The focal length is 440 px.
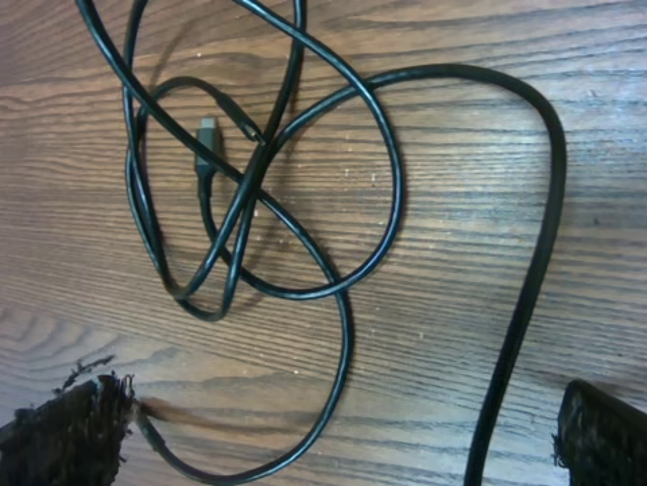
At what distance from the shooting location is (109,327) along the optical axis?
0.286 meters

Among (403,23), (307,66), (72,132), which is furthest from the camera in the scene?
(72,132)

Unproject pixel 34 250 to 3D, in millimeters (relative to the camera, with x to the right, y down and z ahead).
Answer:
(-204, 5, 321)

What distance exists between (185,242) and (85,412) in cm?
17.1

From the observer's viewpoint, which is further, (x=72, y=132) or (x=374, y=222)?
(x=72, y=132)

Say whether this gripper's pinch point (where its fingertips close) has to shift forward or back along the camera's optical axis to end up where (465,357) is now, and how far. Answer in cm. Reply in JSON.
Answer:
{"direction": "forward", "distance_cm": 7.9}

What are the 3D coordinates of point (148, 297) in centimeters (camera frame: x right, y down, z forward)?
(-10.3, 3.2, 26.5)

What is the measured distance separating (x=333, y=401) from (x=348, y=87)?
0.461 feet

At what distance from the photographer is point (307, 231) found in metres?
0.205

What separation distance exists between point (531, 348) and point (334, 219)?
3.81 inches

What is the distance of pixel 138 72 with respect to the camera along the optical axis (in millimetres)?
251

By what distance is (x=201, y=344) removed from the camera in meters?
0.247

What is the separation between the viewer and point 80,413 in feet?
0.260

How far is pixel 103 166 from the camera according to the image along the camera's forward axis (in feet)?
0.900

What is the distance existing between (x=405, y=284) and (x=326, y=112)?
0.272 feet

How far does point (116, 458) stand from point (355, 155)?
0.140m

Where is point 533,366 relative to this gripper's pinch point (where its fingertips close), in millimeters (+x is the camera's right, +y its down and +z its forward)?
(74, 13, 67)

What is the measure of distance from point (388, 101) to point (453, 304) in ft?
0.286

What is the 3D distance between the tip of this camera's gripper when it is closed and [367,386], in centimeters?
10.9

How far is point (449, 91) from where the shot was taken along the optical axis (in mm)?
167

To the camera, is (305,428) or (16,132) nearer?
(305,428)

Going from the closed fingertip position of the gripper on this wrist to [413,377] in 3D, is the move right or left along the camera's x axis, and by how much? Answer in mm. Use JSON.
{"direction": "right", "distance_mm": 33}

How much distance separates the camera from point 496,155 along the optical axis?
0.161 metres

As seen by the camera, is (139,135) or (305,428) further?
(139,135)

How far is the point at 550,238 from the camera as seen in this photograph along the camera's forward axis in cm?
15.4

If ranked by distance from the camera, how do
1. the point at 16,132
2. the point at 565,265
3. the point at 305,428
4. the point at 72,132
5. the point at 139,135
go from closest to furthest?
1. the point at 565,265
2. the point at 305,428
3. the point at 139,135
4. the point at 72,132
5. the point at 16,132

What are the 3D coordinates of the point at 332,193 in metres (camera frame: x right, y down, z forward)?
(0.004, -0.022, 0.197)
